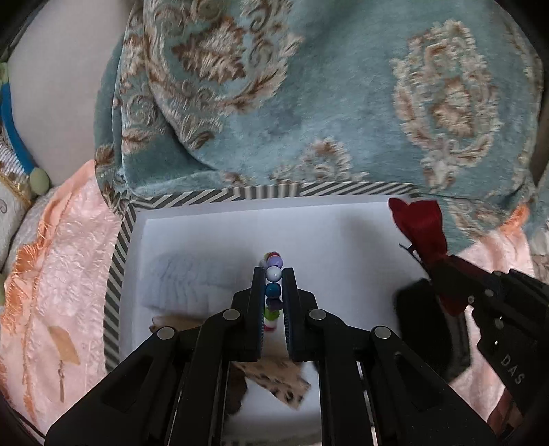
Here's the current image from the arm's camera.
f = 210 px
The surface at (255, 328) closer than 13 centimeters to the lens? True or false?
true
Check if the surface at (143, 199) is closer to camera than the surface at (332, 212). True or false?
true
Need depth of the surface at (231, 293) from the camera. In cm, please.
17.9 centimeters
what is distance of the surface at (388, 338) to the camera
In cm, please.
6.0 centimeters
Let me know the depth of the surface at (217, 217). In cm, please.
21.8 centimeters
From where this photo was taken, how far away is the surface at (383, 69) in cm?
16.1 centimeters
